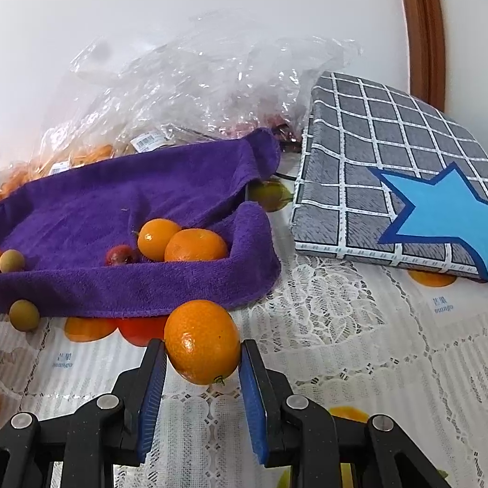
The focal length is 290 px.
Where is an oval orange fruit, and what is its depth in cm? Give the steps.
Position in the image: (200, 334)
Edge pixels: (192, 301), (213, 382)
Size in pixels = √((213 − 192)² + (382 − 301)²) = 84 px
Actual size ≈ 3.4 cm
Distance = focal length × actual size ÷ size in pixels = 290 × 3.4 ÷ 84 = 11.7 cm
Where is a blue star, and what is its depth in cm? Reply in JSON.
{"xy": [444, 210], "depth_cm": 16.6}
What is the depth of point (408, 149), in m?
0.22
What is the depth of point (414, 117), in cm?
24.0
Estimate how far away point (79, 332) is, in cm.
18.5
